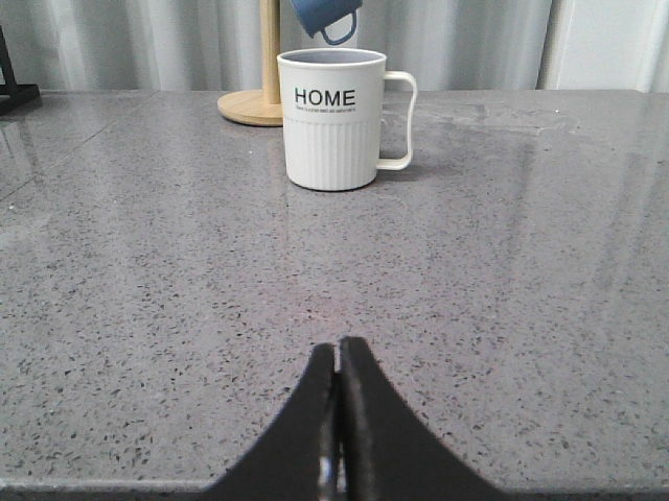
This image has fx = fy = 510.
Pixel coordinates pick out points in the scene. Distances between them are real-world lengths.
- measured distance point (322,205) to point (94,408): 22.2 centimetres
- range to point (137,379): 22.4 centimetres
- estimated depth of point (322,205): 38.9 centimetres
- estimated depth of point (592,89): 75.1 centimetres
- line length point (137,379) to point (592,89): 75.3 centimetres
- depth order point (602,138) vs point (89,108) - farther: Point (89,108)
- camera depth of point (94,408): 20.9 centimetres
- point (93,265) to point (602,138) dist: 49.9 centimetres
